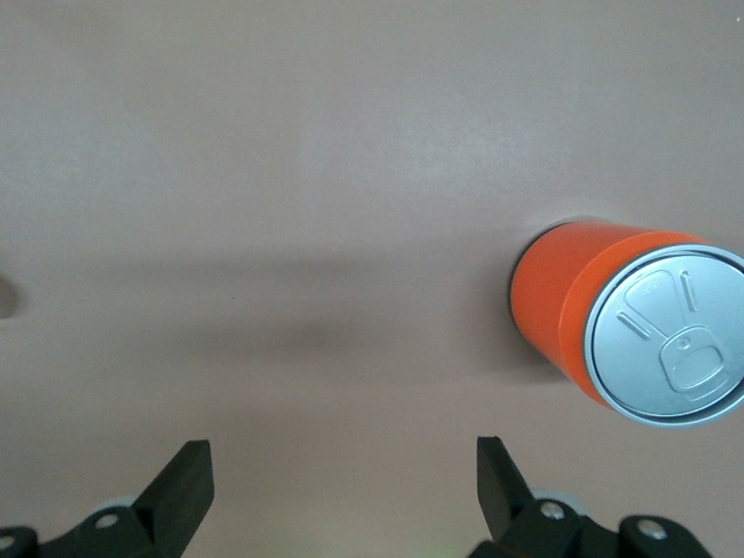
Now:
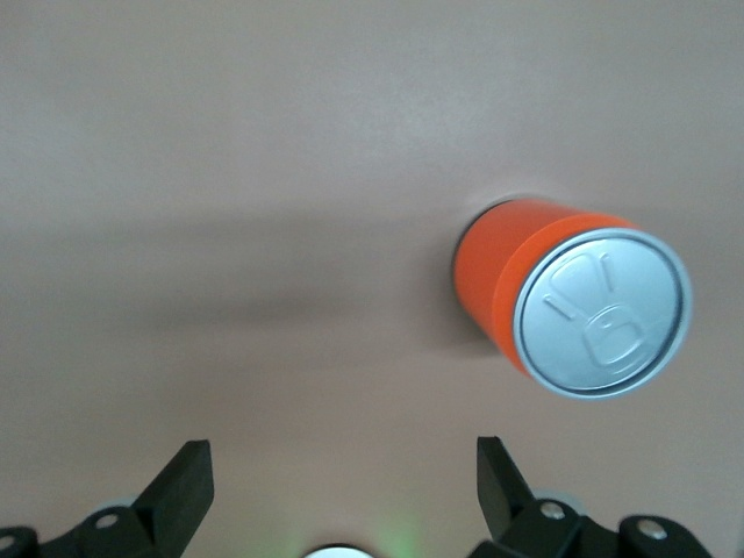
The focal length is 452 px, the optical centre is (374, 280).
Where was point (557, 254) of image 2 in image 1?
[633, 268]
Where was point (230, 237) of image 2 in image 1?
[288, 248]
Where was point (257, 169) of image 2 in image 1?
[319, 182]
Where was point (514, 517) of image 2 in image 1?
on the gripper
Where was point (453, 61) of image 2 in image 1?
[518, 82]
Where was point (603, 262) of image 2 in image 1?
[683, 279]
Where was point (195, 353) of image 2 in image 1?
[244, 363]
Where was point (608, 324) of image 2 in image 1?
[687, 346]
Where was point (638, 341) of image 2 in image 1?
[720, 366]
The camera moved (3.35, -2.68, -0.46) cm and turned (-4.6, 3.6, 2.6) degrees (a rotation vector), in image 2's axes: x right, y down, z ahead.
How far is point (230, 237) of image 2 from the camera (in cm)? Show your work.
In image 1: (288, 248)
Lens distortion: small
With the camera's turn undone = (288, 248) rotated by (4.6, -3.6, -2.6) degrees = (255, 215)
Disparity in x = 255 - 230 = 25 px
Pixels from centre = 255 - 374 = -119 px
Depth = (focal length * move right - pixels from centre * move ahead) / disparity = (452 * 3.35 - (-119) * (-0.46)) / 25 = (1514.2 - 54.74) / 25 = 1459.46 / 25 = 58.4 cm
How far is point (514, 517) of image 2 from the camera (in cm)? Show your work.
In image 1: it moves with the camera, so can't triangulate
Depth ~ 11.2 cm
